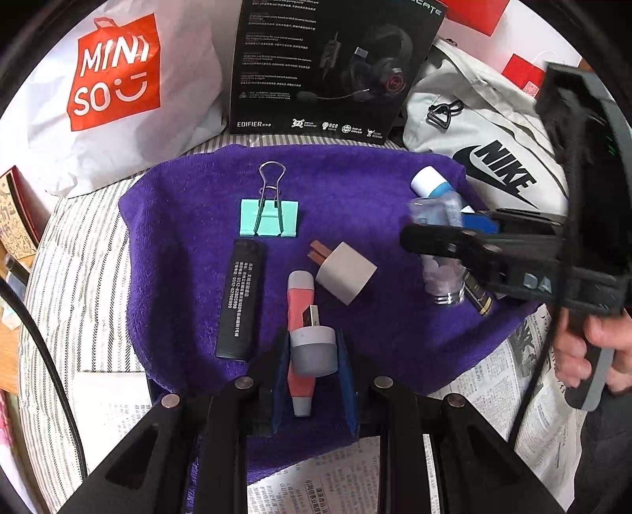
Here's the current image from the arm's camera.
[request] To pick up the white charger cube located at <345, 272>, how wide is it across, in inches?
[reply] approximately 1.1 inches
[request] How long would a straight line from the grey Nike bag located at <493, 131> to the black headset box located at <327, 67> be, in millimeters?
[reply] approximately 228 millimeters
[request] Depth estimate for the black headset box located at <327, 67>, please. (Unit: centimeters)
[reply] approximately 18.6 centimeters
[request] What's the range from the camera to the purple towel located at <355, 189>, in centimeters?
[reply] approximately 22.3 centimeters
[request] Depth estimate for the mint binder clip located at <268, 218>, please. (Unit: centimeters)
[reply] approximately 17.0 centimeters
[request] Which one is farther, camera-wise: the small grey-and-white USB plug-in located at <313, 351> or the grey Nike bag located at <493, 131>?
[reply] the grey Nike bag
